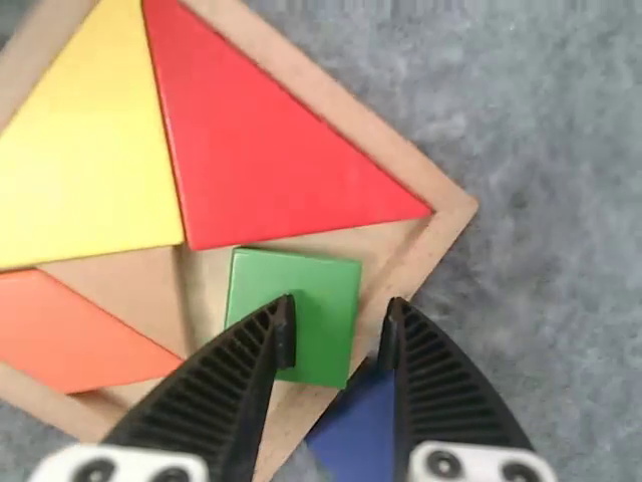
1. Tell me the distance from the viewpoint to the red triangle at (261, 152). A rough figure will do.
Somewhere near 0.12 metres.
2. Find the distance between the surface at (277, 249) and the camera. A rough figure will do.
Close to 0.13 metres.
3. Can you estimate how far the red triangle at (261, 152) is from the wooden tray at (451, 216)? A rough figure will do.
Best guess: 0.06 metres.
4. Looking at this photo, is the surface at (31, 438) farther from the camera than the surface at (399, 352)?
yep
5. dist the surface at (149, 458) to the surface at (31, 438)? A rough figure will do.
0.09 metres or so.
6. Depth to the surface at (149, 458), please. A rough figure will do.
Roughly 0.07 metres from the viewpoint.
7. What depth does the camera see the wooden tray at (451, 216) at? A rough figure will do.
0.14 metres or so.
